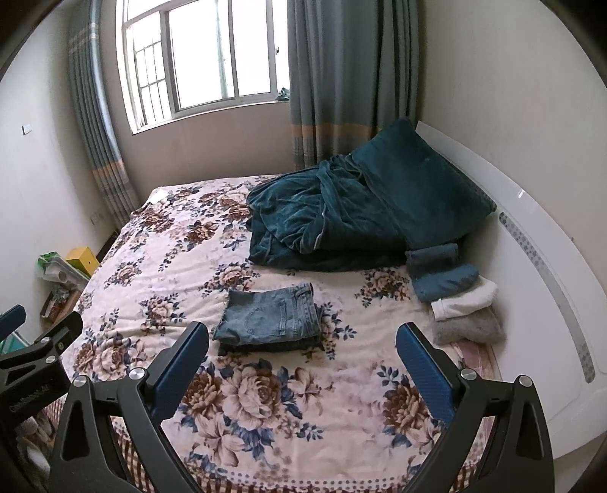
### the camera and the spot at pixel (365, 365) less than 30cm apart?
no

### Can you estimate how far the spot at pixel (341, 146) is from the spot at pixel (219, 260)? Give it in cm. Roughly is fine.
As the crow flies, the spot at pixel (219, 260) to the spot at pixel (341, 146) is 116cm.

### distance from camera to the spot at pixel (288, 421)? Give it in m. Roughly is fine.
The spot at pixel (288, 421) appears at a camera distance of 0.52m.

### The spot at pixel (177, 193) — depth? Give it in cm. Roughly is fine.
The distance from the camera to the spot at pixel (177, 193) is 146cm.

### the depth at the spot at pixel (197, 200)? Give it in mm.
Seen from the camera, the spot at pixel (197, 200) lies at a depth of 1348mm.

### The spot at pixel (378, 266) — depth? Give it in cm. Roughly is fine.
The camera sees the spot at pixel (378, 266) at a depth of 90cm.

